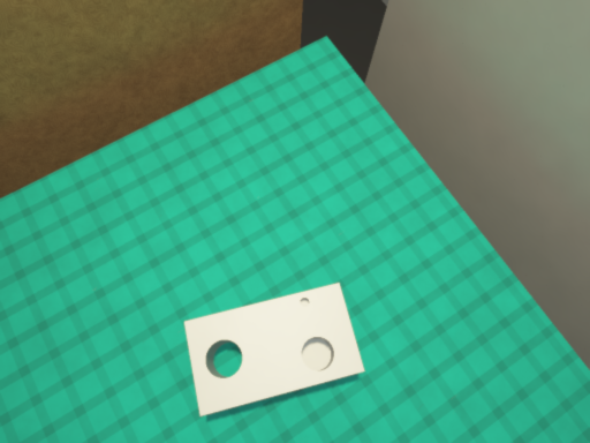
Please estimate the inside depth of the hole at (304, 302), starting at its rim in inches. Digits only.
0.6
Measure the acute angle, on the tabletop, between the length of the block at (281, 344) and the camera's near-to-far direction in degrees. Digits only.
71
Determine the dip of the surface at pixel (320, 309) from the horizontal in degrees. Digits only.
0
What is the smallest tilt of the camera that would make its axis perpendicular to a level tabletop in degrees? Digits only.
19
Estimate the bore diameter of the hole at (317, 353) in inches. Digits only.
1.6
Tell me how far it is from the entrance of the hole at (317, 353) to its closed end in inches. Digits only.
1.5
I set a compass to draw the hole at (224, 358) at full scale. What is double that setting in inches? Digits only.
1.8
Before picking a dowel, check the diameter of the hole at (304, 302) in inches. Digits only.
0.5
